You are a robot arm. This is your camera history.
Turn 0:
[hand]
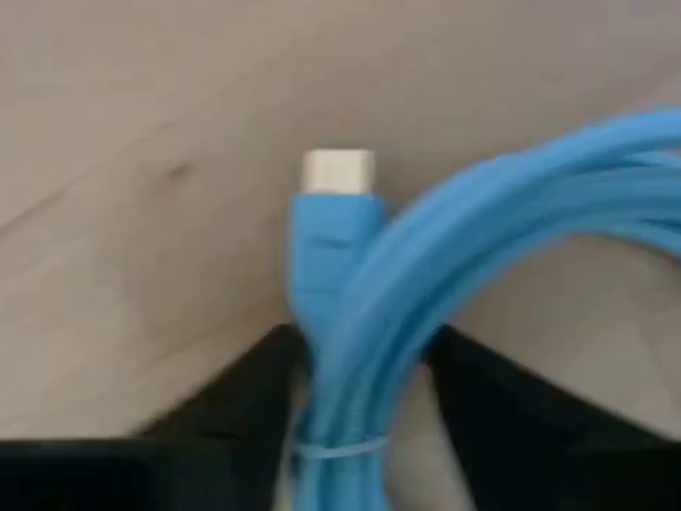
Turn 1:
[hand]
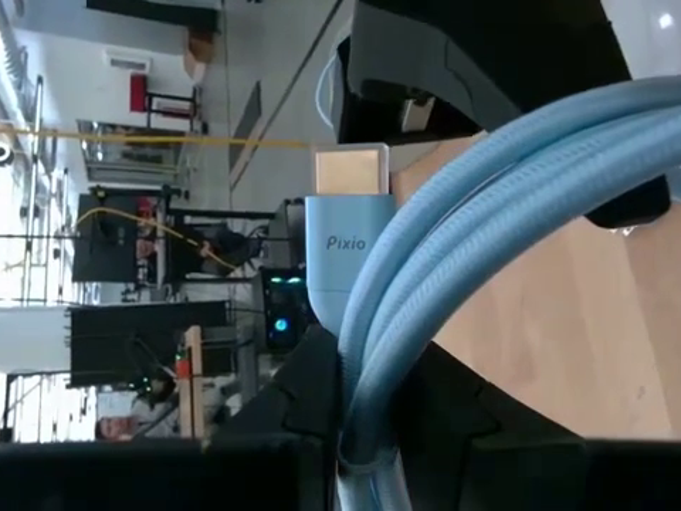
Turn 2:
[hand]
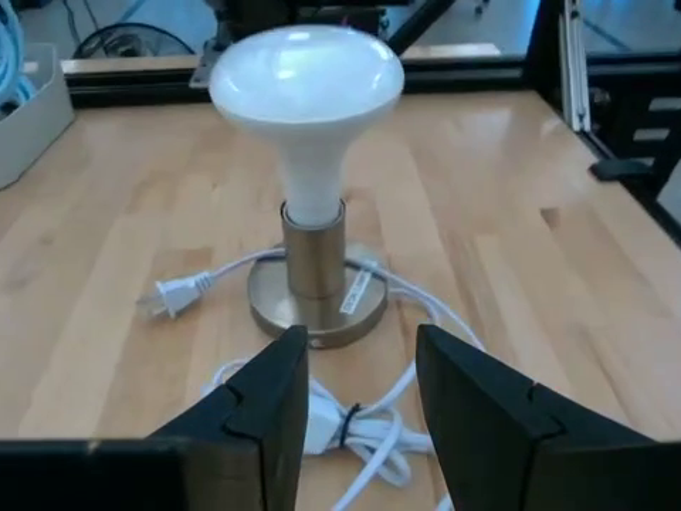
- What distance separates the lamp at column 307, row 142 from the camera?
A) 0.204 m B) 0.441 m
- A) 0.204 m
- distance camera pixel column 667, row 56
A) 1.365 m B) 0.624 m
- B) 0.624 m
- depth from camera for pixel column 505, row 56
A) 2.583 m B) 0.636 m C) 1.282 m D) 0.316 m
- B) 0.636 m
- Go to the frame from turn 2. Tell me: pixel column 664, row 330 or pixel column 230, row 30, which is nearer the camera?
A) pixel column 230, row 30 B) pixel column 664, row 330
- B) pixel column 664, row 330
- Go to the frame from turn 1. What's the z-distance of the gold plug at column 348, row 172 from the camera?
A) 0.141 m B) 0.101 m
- B) 0.101 m
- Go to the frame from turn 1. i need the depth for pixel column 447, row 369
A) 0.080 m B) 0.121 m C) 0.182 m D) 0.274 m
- A) 0.080 m
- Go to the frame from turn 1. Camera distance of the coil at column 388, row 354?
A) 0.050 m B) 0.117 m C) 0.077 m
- C) 0.077 m
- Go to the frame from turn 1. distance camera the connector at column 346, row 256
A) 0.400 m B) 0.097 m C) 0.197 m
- B) 0.097 m
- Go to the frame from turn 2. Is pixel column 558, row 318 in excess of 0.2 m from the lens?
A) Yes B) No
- A) Yes
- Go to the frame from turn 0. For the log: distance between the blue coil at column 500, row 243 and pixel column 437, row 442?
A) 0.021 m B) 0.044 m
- B) 0.044 m
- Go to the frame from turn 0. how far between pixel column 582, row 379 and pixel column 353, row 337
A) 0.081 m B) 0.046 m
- B) 0.046 m
